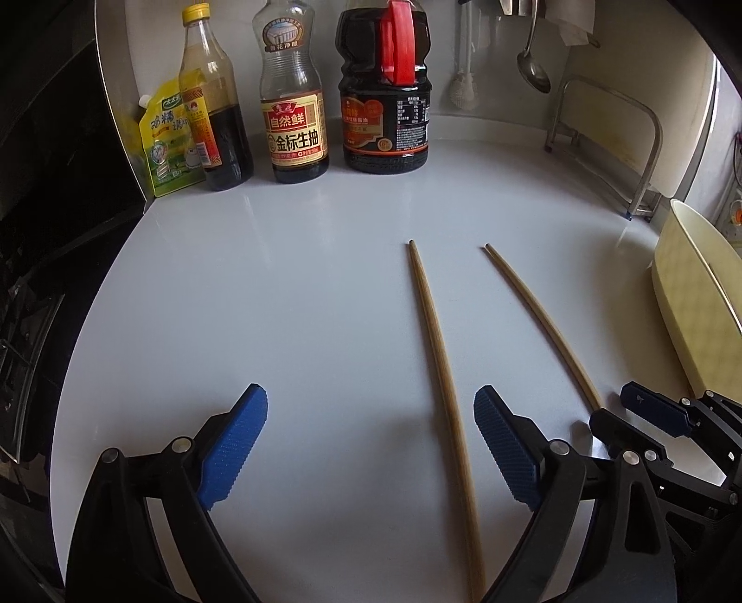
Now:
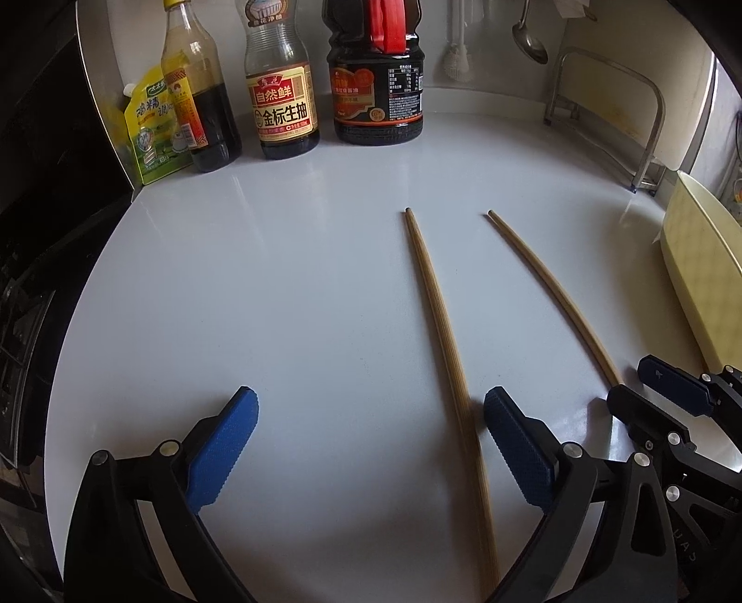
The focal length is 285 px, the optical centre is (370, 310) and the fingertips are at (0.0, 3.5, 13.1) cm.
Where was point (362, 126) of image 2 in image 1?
[370, 155]
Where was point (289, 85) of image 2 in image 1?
[302, 112]
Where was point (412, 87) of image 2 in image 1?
[419, 119]
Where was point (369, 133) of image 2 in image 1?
[376, 162]
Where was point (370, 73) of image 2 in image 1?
[379, 104]
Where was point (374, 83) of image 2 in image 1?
[383, 114]
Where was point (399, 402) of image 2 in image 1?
[397, 415]
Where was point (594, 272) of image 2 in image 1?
[583, 302]
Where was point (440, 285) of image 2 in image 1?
[437, 314]
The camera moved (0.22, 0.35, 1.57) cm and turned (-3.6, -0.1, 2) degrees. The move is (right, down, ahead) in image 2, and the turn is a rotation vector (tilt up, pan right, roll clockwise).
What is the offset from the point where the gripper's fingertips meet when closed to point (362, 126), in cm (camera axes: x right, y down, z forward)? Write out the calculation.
In image 1: (370, 155)
Lens distortion: too large to triangulate
Estimated depth ≈ 24.3 cm
Right of the camera ≈ -0.9 cm
Down from the camera ≈ -18.4 cm
Offset = (right, down, depth) - fingertips = (-0.9, -18.4, 24.3) - (0.0, 3.5, 13.1) = (-0.9, -21.9, 11.2) cm
Between the fingers? no
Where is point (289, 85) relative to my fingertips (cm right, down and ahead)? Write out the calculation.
In image 1: (302, 112)
Lens distortion: too large to triangulate
Estimated depth ≈ 19.2 cm
Right of the camera ≈ -7.4 cm
Down from the camera ≈ -20.6 cm
Offset = (right, down, depth) - fingertips = (-7.4, -20.6, 19.2) - (0.0, 3.5, 13.1) = (-7.4, -24.1, 6.1) cm
Between the fingers? no
